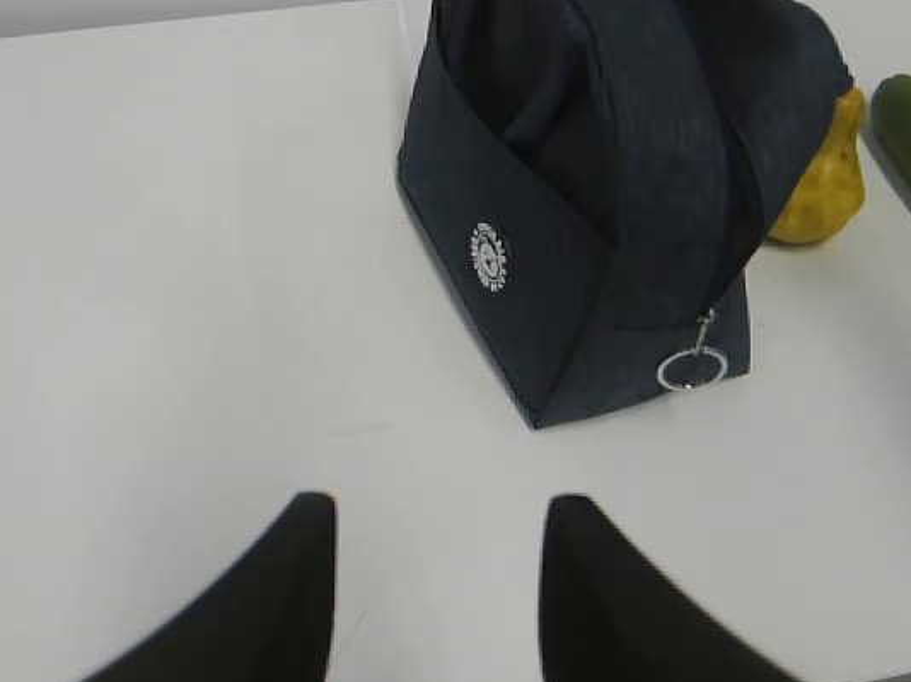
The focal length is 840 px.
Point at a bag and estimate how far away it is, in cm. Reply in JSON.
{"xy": [611, 167], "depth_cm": 27.7}
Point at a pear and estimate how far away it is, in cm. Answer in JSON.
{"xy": [824, 184], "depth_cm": 40.2}
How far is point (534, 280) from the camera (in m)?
0.33
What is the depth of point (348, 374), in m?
0.39
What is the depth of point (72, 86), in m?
0.56
